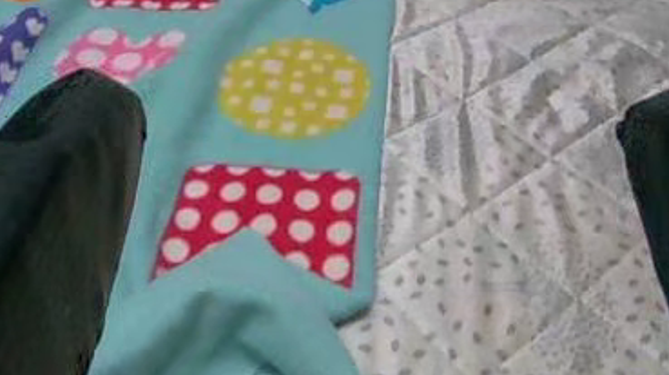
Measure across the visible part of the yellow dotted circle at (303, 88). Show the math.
Real span ≈ 13.4 cm
Edge pixels: (220, 88), (368, 88)
Span in the image = 368 - 220 = 148 px
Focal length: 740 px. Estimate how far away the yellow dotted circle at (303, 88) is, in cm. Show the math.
Depth = focal length * real span / span in the image = 740 * 13.4 / 148 = 67.0 cm
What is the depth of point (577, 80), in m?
0.696
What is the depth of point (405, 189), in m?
0.583
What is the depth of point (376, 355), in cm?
46.8
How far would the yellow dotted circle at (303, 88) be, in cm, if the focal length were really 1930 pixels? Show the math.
Depth = focal length * real span / span in the image = 1930 * 13.4 / 148 = 174.7 cm
